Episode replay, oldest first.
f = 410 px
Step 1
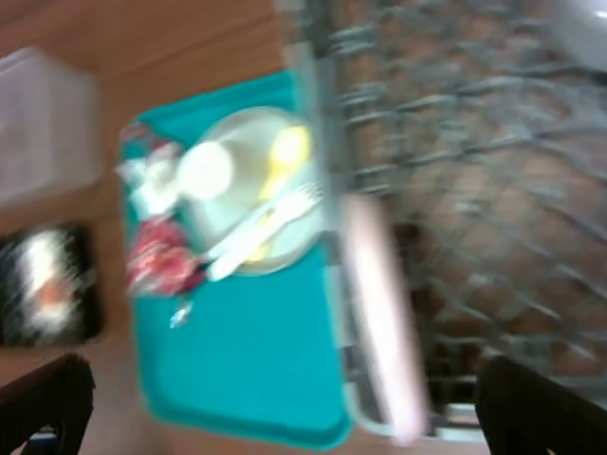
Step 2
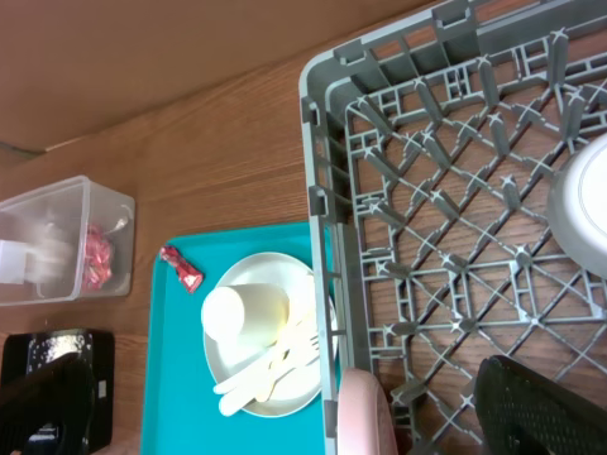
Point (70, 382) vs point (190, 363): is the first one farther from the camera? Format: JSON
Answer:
{"result": false}
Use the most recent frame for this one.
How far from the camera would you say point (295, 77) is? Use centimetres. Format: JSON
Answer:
{"result_cm": 55.0}
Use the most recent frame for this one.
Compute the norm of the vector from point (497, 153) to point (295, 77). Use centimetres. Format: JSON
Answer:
{"result_cm": 27.8}
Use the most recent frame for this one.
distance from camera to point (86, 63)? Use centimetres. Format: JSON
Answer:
{"result_cm": 57.1}
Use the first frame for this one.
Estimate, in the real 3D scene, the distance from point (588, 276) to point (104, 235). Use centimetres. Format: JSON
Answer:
{"result_cm": 58.9}
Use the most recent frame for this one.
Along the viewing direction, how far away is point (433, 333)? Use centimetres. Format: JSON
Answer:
{"result_cm": 40.3}
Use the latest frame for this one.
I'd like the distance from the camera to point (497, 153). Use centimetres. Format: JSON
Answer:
{"result_cm": 40.6}
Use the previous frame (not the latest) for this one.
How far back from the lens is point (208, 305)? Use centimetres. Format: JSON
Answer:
{"result_cm": 51.6}
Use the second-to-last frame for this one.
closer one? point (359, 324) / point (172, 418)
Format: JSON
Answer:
{"result": "point (359, 324)"}
